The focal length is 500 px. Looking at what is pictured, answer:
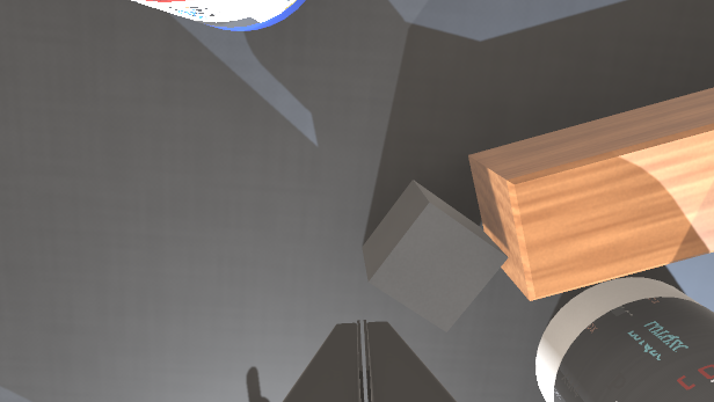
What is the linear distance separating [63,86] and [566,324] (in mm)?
169

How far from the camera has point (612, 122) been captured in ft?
0.474

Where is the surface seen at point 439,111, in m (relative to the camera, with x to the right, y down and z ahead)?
(0.025, -0.027, 0.150)

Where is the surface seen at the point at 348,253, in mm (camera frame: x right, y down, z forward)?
(-3, 17, 160)

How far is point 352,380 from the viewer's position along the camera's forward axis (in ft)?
0.289

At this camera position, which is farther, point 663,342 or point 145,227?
point 145,227

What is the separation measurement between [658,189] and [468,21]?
0.067 metres

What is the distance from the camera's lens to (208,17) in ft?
0.332

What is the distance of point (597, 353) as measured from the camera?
145mm

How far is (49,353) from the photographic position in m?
0.164

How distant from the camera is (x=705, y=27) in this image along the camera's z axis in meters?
0.148

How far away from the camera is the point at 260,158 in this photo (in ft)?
0.496

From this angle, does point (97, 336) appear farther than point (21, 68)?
Yes

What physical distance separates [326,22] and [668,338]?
0.414ft

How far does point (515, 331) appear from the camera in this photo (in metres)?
0.171

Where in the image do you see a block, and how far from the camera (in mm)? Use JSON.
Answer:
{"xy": [430, 256], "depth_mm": 133}
